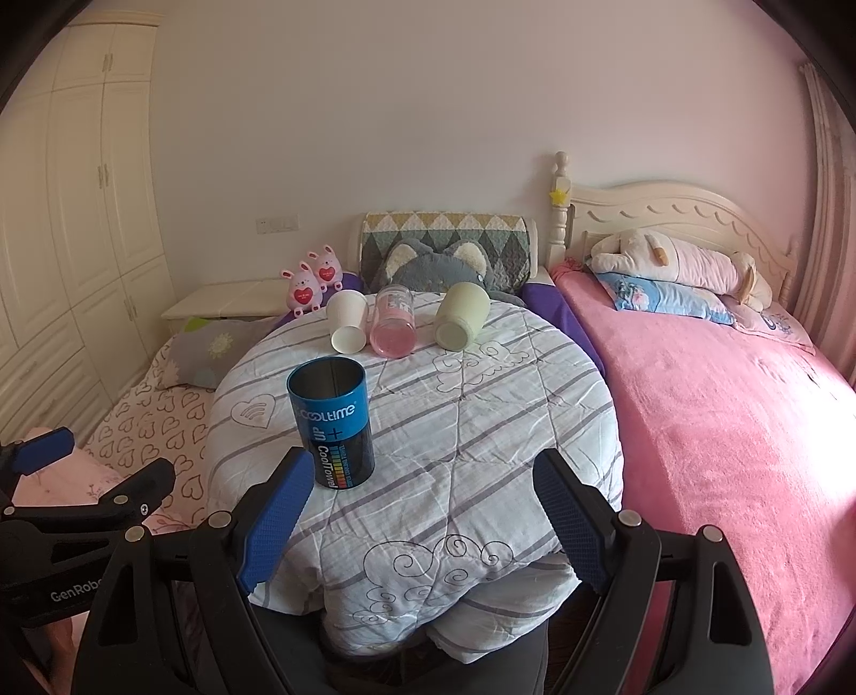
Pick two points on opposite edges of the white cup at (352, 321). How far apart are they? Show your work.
Real size ≈ 6.1 cm
Edges: (327, 321), (366, 321)
Apparent size = 366 − 327 = 39 px
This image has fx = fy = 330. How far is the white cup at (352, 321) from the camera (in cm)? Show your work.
Distance from the camera = focal length × real size / apparent size = 330 × 6.1 / 39 = 51.6 cm
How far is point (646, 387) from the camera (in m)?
0.65
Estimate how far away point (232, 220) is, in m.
1.46
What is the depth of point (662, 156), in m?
0.97
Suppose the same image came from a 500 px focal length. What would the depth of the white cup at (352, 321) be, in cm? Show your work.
Distance from the camera = focal length × real size / apparent size = 500 × 6.1 / 39 = 78.2 cm
